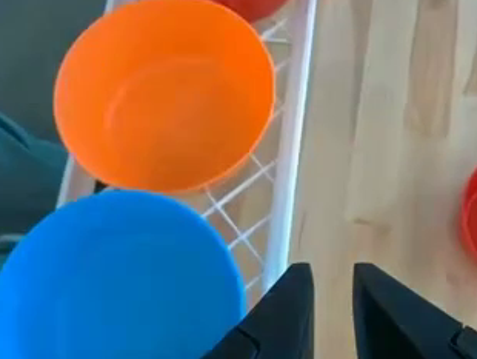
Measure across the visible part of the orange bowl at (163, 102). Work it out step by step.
Real size ≈ 12.3 cm
Opposite edges: (57, 80), (273, 106)
Size in the image = sqrt((273 - 57)^2 + (106 - 80)^2) = 218 px
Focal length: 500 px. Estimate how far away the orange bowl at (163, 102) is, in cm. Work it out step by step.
Distance = focal length * real size / size in the image = 500 * 12.3 / 218 = 28.2 cm
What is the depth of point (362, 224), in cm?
44.7
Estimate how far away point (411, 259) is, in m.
0.438
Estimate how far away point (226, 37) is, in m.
0.288
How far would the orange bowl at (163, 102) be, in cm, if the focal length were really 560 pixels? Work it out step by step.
Distance = focal length * real size / size in the image = 560 * 12.3 / 218 = 31.6 cm
